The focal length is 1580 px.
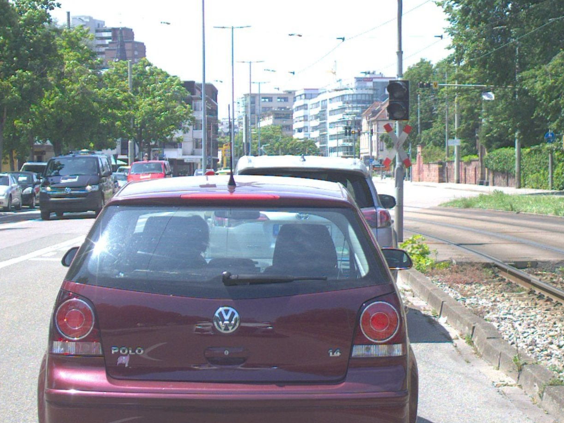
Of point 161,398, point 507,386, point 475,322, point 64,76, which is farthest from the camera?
point 64,76

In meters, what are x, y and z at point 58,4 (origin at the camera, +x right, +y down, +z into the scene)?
(-10.11, -9.29, 71.58)

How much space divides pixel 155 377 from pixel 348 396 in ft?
2.53

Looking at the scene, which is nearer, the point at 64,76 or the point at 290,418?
the point at 290,418

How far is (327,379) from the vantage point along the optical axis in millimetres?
6305

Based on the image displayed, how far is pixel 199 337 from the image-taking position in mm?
6282

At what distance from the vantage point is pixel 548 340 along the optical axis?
46.1ft

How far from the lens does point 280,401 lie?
624cm

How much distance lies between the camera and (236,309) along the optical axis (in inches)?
247

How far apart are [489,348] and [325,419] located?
25.9 ft

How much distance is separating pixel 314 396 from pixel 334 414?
0.38ft

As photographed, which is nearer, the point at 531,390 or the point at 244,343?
the point at 244,343

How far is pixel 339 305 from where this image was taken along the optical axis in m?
6.31

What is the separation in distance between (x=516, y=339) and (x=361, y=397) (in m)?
7.80

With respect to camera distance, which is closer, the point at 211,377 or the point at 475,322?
the point at 211,377

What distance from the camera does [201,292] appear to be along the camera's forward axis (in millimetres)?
6383

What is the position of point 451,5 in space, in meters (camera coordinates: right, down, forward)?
(8.45, -10.18, 78.48)

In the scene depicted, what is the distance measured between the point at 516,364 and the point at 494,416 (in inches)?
88.6

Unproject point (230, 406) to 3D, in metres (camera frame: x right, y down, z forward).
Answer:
(-0.20, 0.75, 6.19)

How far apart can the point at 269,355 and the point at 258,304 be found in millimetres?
209

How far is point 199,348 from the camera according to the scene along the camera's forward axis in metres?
6.25

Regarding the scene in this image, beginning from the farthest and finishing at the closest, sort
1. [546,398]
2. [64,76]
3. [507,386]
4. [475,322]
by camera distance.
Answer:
[64,76] → [475,322] → [507,386] → [546,398]

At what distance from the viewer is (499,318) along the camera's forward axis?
51.4ft
